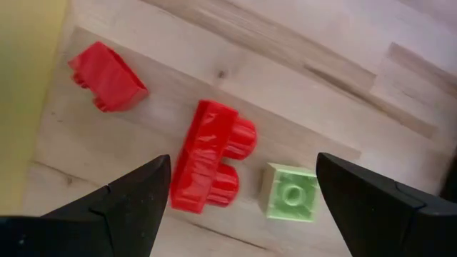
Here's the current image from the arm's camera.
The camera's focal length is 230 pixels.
Operator: In the gripper's own coordinates, how far up or down is the small light-green brick at <292, 192> from its approach axis?
[a] 1.5 in down
[b] 1.5 in up
Robot: [a] 1.5 in down
Operator: In the gripper's own coordinates, how far up or down is the red two-stud brick at <211, 168> from its approach axis?
Robot: 0.5 in down
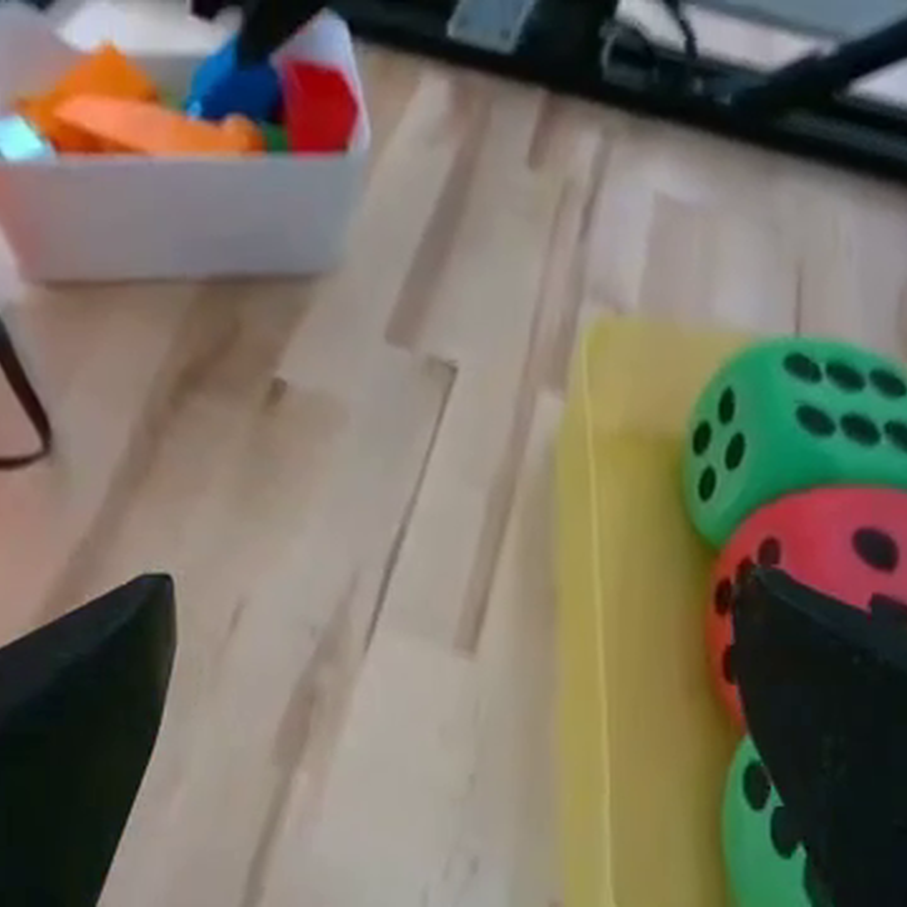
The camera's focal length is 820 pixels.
Operator: In the gripper's own coordinates, how far up or down is the white bin at <167, 233> from its approach axis?
[a] 0.9 in up
[b] 0.9 in down
Robot: [a] 0.9 in up
